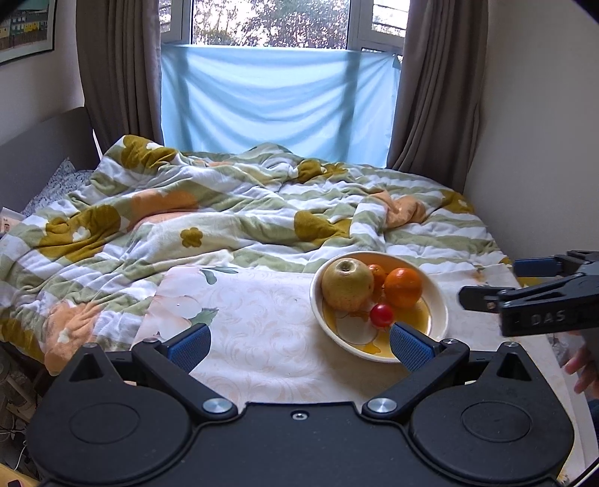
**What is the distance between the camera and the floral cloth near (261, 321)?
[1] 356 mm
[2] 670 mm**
[1] 356 mm

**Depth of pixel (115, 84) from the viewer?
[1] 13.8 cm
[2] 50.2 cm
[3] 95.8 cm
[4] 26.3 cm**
[3] 95.8 cm

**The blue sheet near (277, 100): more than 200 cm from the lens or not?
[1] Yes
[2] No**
[2] No

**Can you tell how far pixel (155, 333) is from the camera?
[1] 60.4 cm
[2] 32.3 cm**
[2] 32.3 cm

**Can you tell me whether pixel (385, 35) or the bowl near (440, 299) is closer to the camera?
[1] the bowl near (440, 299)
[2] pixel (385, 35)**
[1] the bowl near (440, 299)

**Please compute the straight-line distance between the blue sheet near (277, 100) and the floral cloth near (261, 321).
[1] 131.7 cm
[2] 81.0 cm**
[1] 131.7 cm

